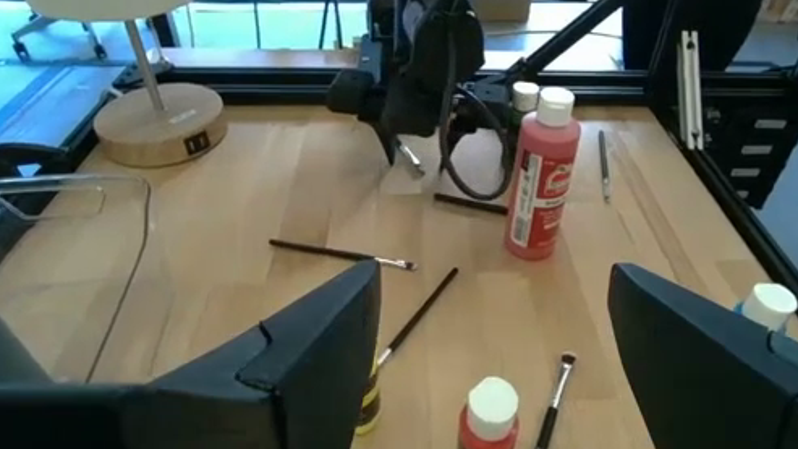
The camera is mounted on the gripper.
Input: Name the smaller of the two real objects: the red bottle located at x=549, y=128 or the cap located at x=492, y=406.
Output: cap
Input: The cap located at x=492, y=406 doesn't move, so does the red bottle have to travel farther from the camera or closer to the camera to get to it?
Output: closer
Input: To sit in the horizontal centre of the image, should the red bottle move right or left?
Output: left
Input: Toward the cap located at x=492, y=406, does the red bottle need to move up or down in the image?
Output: down
